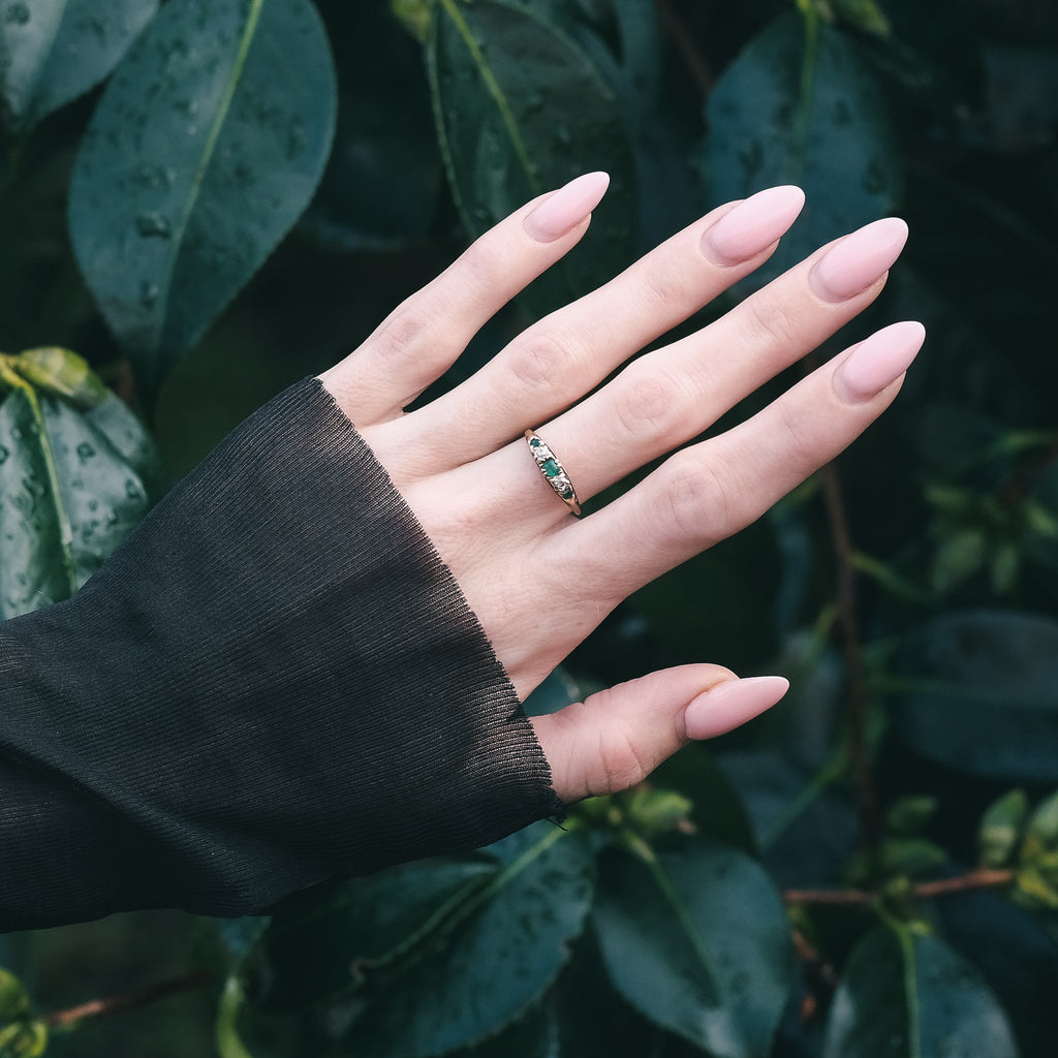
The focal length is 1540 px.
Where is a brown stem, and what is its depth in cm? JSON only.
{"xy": [850, 656], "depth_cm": 44.4}
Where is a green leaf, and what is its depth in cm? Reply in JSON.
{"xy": [802, 133], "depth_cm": 35.7}
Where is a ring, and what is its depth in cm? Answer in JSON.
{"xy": [554, 472], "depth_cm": 29.4}
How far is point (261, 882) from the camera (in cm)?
29.0
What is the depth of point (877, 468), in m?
0.543
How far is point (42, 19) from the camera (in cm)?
31.5
